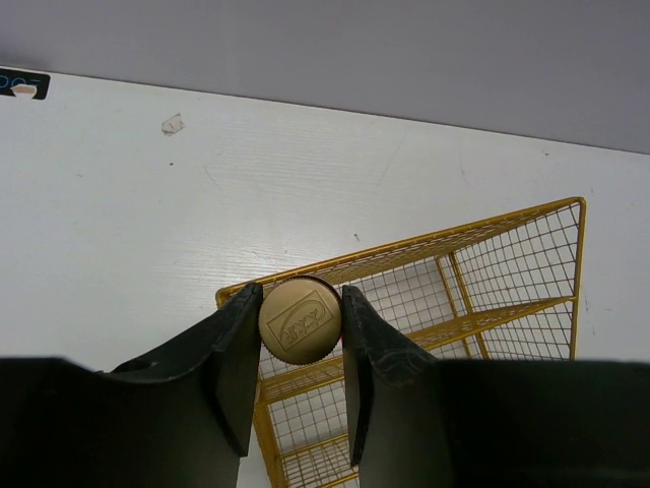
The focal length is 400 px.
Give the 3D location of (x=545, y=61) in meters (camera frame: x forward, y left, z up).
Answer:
(0.421, -0.244, 0.199)

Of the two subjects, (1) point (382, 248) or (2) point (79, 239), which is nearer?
(1) point (382, 248)

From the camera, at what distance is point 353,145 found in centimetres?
52.2

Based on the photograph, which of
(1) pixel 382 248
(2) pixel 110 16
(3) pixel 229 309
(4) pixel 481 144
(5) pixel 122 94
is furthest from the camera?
(4) pixel 481 144

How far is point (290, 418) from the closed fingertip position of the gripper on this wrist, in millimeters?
339

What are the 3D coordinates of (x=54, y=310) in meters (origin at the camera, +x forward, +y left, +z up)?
(0.435, 0.290, -0.069)

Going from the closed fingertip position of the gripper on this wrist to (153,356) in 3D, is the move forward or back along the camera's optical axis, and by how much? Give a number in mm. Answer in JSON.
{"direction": "back", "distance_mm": 68}

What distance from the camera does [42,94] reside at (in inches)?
19.04

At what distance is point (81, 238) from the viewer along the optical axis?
1.492 ft

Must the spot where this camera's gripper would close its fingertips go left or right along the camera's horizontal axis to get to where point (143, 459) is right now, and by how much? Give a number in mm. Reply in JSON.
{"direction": "left", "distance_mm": 19}

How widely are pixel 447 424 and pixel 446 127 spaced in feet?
1.852

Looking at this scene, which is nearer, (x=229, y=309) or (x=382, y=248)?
(x=229, y=309)

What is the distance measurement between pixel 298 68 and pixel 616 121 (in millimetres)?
417

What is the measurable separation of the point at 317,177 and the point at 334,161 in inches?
1.28

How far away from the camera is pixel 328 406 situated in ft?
1.472

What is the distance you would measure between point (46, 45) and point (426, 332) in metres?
0.545

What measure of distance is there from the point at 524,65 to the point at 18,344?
62.3cm

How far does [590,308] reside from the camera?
519mm

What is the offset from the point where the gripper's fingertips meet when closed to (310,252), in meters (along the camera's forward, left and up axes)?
(0.336, 0.003, 0.011)

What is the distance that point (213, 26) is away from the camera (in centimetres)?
40.6

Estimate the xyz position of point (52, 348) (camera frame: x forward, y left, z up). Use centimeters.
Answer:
(42.7, 28.7, -10.9)

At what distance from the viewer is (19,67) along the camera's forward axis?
0.487 meters

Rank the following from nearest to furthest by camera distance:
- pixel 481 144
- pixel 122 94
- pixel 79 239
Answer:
pixel 79 239
pixel 122 94
pixel 481 144

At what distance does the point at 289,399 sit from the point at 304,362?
1.109 feet

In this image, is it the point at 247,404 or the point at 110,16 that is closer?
the point at 247,404

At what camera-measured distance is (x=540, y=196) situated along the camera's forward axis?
0.543 m

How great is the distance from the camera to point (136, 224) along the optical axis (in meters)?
0.466
